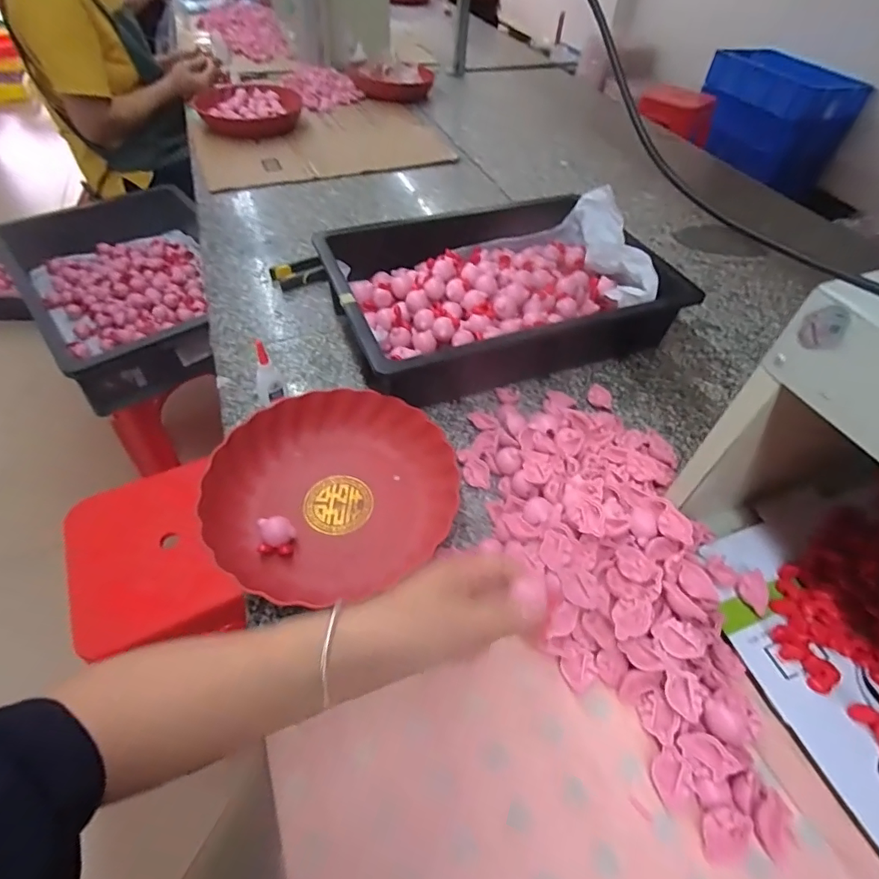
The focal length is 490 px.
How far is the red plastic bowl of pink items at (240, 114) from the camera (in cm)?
116.5
